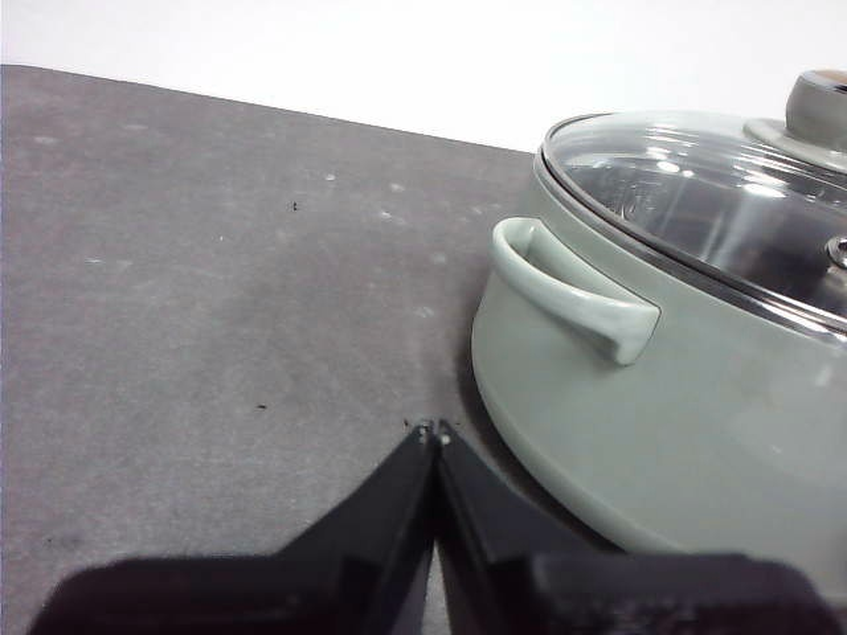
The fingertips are 12.3 cm off the table.
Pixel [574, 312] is 11.1 cm above the table.
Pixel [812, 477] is 8.6 cm above the table.
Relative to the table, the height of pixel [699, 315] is 12.5 cm.
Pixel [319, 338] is 0.0 cm above the table.
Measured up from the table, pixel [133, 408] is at 0.0 cm.
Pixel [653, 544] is 2.9 cm above the table.
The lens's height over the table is 21.6 cm.
